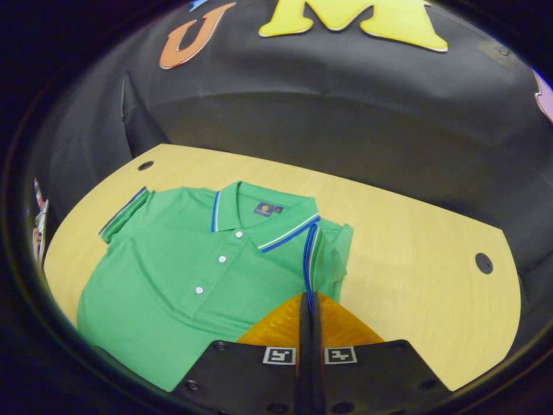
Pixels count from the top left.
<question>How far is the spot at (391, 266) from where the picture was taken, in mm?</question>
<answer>Approx. 204 mm.</answer>
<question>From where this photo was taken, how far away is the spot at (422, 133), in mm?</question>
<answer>Approx. 230 mm.</answer>
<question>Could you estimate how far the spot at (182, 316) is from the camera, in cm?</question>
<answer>Approx. 15.5 cm.</answer>
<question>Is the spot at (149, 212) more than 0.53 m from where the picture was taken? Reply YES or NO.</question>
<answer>NO.</answer>
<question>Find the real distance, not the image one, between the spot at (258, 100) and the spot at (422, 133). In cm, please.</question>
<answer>Approx. 32.2 cm.</answer>
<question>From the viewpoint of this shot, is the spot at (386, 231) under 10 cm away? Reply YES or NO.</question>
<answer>NO.</answer>
